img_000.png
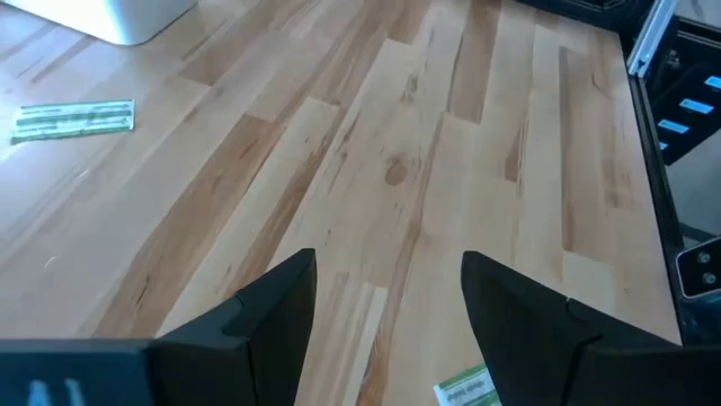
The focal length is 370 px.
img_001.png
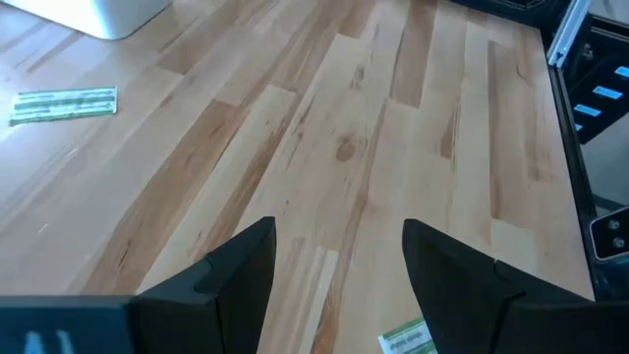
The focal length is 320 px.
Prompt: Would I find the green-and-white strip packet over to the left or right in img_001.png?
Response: left

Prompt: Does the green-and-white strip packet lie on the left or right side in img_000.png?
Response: left

